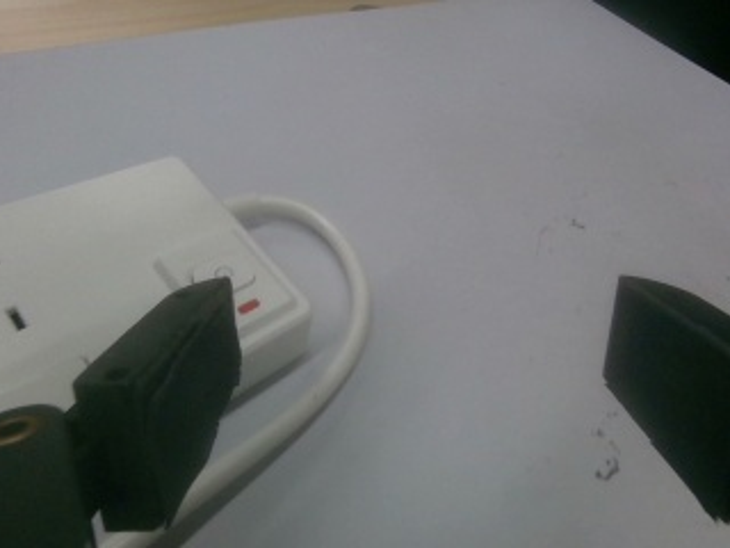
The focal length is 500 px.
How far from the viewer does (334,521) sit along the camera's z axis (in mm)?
142

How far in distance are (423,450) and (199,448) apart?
0.330 ft

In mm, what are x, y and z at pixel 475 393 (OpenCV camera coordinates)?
(40, 44, 180)

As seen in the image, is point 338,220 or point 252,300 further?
point 338,220

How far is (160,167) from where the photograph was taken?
0.598ft

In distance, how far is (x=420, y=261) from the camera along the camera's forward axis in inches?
8.46

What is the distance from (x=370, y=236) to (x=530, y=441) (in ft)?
0.340

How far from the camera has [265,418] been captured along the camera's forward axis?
156 millimetres

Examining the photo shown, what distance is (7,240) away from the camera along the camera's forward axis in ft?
0.484

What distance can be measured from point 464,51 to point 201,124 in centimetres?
20.8

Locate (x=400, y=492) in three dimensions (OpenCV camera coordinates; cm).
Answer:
(1.1, 6.7, 15.2)

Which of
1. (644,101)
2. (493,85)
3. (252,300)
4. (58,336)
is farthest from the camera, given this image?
(644,101)

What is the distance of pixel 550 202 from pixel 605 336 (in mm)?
84

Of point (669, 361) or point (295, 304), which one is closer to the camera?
point (669, 361)

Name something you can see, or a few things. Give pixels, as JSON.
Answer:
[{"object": "rocker switch", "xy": [224, 268]}]

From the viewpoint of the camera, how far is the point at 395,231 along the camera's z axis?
223 mm

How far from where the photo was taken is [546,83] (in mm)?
354

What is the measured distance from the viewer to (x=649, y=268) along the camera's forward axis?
0.249 m
